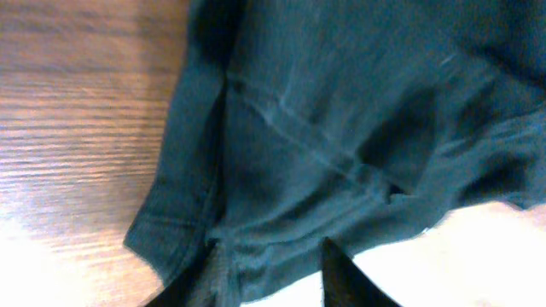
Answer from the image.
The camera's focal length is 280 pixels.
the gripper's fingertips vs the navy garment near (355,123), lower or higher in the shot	lower
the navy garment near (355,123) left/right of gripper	right
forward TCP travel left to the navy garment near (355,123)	4.7 centimetres
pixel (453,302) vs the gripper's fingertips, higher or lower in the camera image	lower
